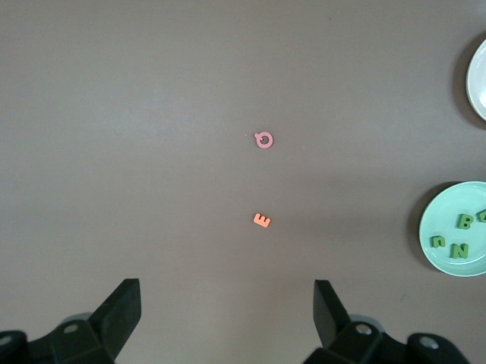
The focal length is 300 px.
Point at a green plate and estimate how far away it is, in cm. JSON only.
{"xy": [444, 220], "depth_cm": 61.1}
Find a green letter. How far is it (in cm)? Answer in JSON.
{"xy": [465, 221], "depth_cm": 60.5}
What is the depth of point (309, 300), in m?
0.647
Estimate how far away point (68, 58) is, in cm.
58.9
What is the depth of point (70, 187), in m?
0.625
